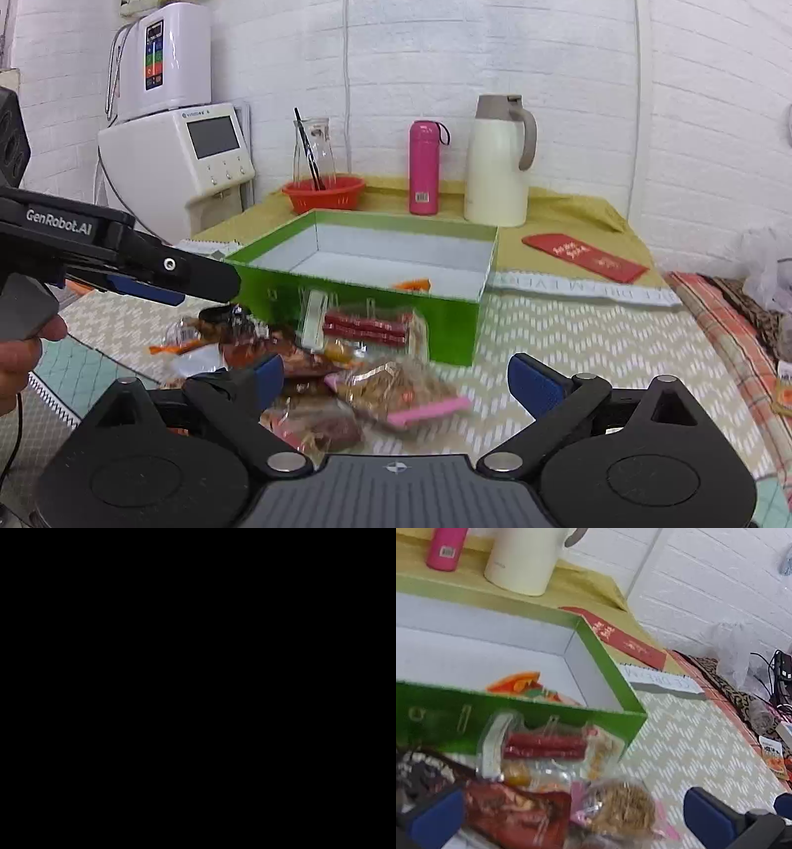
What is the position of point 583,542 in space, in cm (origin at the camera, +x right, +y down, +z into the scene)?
(-2.4, -33.8, 80.4)

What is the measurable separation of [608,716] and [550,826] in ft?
0.42

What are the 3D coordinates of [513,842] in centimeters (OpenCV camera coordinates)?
(-4.6, 8.7, 19.4)

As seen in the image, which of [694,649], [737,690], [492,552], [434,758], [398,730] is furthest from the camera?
[694,649]

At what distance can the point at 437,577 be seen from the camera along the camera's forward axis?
60.4cm

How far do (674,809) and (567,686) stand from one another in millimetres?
202

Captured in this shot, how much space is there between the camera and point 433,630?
0.43 meters

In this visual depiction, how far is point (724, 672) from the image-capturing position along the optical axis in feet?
3.35

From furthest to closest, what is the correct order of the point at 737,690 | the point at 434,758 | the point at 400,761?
the point at 737,690 → the point at 434,758 → the point at 400,761

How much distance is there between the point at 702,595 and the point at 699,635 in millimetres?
146

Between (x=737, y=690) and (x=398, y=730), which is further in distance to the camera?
(x=737, y=690)

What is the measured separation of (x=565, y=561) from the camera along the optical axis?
2.672 ft

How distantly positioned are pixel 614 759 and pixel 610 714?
0.132 ft

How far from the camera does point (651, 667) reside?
64.2cm

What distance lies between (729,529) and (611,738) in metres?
0.86

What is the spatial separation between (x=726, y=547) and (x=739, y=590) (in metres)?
0.17

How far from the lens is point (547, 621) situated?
19.02 inches

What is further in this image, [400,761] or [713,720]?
[713,720]

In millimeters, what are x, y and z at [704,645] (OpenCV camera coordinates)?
(358, -143, 1161)

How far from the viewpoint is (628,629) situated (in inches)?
30.47

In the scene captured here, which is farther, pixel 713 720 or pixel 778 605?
pixel 778 605

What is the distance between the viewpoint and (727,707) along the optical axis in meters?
0.85

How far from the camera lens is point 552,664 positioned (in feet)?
1.62
